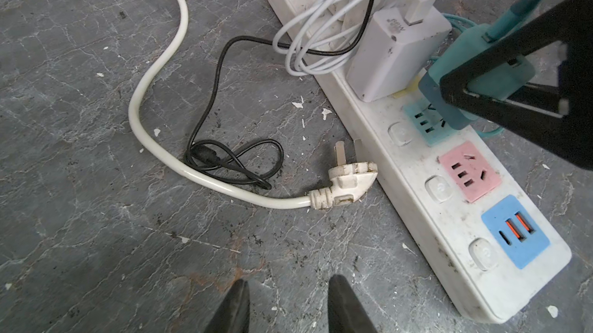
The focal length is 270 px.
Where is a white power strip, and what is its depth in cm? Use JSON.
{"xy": [489, 288], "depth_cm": 15.5}
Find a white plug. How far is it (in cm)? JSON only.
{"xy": [352, 177], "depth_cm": 17.7}
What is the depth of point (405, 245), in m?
0.188
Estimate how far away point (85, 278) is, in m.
0.154
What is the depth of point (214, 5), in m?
0.265
